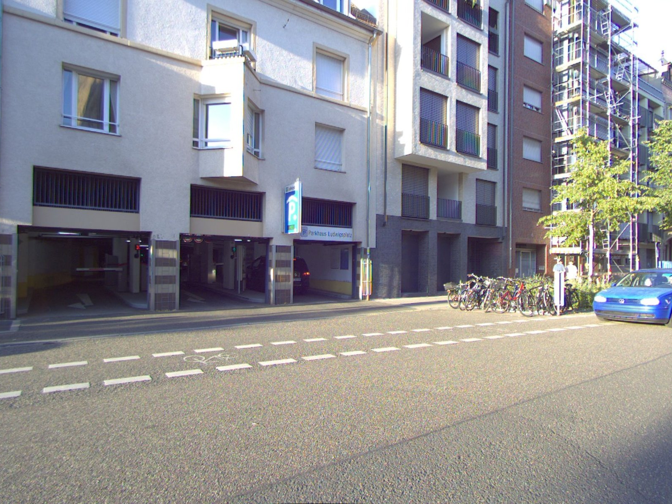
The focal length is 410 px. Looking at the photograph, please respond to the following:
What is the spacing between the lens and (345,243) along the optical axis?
17813 mm

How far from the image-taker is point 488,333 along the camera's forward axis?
29.4 feet

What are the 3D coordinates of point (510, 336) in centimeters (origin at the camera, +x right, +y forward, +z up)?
(356, 860, -167)

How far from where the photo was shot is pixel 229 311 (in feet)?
39.3

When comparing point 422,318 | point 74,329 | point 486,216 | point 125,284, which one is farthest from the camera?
point 486,216

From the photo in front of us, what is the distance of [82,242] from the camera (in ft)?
99.9

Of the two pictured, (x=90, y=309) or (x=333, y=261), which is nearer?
(x=90, y=309)

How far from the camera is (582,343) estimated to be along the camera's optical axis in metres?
7.66

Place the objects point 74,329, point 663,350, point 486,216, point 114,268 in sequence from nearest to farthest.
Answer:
point 663,350 → point 74,329 → point 114,268 → point 486,216

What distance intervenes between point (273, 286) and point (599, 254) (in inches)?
937

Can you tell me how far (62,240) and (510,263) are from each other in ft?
81.0

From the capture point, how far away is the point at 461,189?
2039 centimetres

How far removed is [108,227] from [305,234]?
656cm

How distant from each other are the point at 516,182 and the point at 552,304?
1207 cm

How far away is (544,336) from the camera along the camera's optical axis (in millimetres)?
8531

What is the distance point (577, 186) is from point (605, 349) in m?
10.8

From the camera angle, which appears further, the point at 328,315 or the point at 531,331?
the point at 328,315

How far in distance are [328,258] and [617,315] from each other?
1107cm

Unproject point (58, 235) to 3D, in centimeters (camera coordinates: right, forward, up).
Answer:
(-1491, 2166, 85)

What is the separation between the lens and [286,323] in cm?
1021

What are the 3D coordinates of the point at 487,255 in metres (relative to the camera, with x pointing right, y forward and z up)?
(8.26, 22.90, -0.20)

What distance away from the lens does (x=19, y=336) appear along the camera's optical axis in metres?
8.08

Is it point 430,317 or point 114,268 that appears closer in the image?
point 430,317
